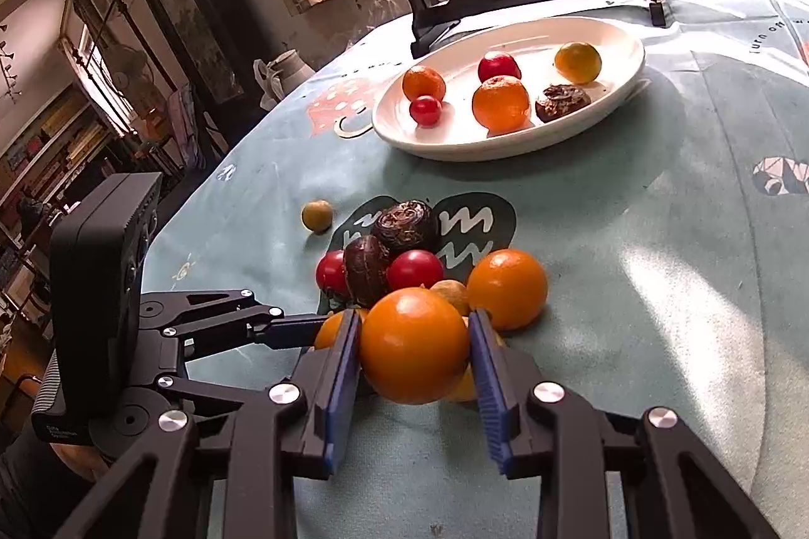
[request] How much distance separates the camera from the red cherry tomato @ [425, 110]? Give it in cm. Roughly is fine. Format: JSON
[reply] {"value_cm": 33}
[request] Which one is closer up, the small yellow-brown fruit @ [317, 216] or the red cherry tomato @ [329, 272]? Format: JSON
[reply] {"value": "red cherry tomato"}
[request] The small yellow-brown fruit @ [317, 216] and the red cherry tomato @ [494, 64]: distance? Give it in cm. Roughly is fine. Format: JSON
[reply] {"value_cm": 20}
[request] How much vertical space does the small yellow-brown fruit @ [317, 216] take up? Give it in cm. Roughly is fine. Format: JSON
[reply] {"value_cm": 2}
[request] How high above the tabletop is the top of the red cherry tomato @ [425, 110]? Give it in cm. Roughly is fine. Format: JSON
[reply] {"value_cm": 3}
